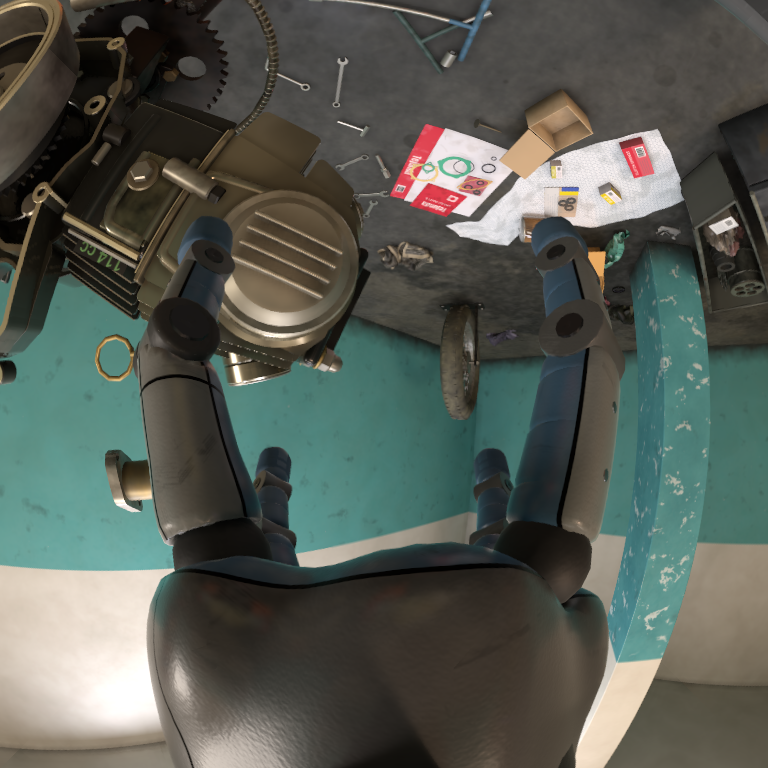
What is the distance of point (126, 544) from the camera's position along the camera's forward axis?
116.0 centimetres

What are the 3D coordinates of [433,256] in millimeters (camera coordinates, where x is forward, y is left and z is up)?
(1307, -194, 499)

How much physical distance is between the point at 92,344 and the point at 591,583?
140.07 inches

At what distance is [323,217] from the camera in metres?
0.162

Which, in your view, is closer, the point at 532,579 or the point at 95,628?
the point at 532,579

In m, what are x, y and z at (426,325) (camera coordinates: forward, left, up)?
(2.284, -0.280, 0.385)

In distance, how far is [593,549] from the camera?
223.9 cm

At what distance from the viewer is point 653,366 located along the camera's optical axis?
3.087ft

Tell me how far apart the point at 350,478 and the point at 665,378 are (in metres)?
1.773

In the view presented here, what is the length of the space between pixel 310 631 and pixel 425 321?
7.298ft

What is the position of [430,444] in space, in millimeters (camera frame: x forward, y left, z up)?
(2700, -362, -471)

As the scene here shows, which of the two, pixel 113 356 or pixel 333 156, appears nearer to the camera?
pixel 333 156

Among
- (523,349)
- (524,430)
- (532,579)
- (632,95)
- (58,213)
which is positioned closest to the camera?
(532,579)

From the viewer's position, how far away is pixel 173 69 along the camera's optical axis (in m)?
0.183

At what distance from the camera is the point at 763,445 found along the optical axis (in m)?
1.404

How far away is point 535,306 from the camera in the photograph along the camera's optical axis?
5.619ft

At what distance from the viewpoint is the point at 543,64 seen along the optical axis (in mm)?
410

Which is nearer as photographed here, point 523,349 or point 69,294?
point 69,294

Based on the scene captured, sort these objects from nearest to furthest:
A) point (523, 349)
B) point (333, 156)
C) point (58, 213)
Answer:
point (58, 213) → point (333, 156) → point (523, 349)

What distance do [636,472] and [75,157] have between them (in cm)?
153.7

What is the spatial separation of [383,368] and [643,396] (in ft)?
5.321

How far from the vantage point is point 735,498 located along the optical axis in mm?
1506

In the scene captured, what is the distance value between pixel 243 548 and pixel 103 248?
192mm
